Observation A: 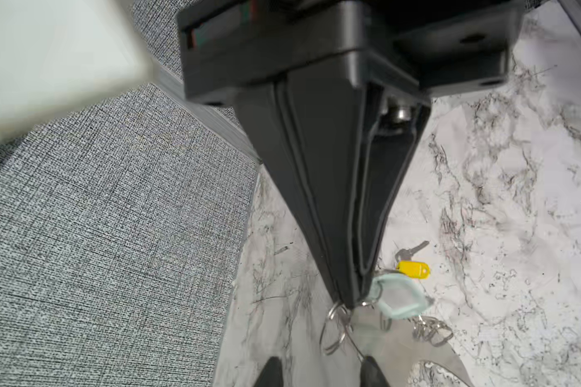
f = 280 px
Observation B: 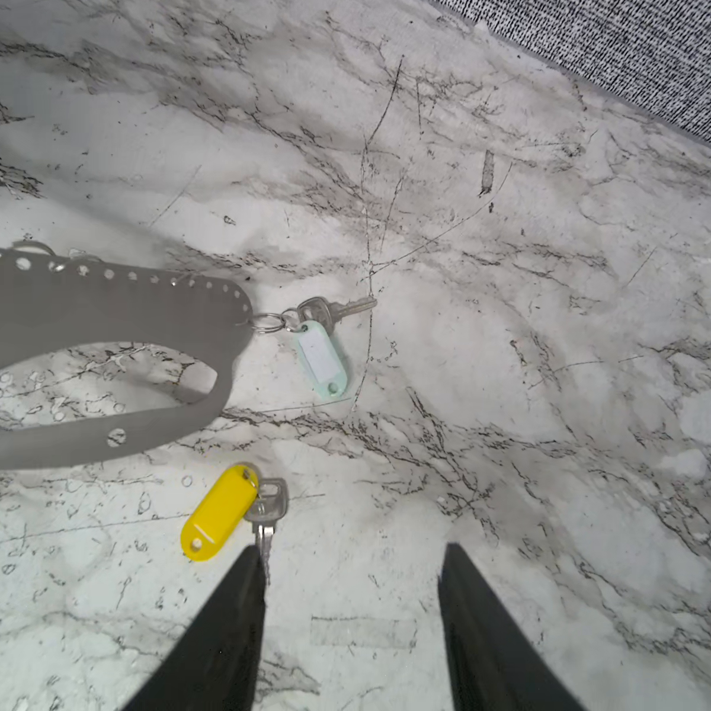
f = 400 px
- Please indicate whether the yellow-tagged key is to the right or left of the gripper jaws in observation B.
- Left.
